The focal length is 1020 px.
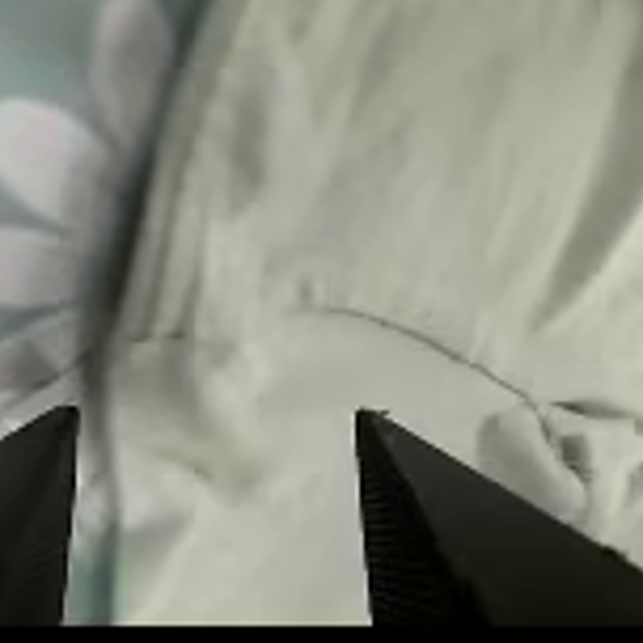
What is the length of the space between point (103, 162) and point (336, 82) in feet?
0.165

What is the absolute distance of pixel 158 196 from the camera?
16.5 centimetres

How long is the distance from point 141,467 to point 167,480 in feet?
0.034

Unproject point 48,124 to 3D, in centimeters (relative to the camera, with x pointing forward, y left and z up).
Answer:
(14.1, 3.9, 2.8)

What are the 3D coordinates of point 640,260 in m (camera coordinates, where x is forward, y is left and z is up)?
(0.331, -0.101, 0.020)

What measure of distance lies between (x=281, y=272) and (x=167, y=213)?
0.040 metres

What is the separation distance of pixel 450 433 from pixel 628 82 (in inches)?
4.33

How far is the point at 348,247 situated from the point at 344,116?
34 millimetres

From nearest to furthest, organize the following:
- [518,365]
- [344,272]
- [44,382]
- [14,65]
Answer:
1. [14,65]
2. [44,382]
3. [344,272]
4. [518,365]

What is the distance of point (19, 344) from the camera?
161 mm

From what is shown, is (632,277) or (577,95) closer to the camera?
(577,95)

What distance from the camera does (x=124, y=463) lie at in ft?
0.657

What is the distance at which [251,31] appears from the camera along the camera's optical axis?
160 mm

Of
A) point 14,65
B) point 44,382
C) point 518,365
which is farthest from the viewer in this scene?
point 518,365

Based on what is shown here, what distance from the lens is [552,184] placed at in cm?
26.2

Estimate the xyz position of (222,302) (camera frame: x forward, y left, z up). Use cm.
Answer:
(19.4, 1.9, 0.4)

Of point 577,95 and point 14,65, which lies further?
point 577,95

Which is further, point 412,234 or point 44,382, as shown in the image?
point 412,234

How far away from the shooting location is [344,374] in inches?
9.58

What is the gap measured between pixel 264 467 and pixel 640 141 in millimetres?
139

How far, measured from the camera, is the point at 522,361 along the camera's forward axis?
310mm

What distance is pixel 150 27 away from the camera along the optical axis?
144 millimetres

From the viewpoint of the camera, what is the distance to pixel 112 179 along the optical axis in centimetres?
15.6
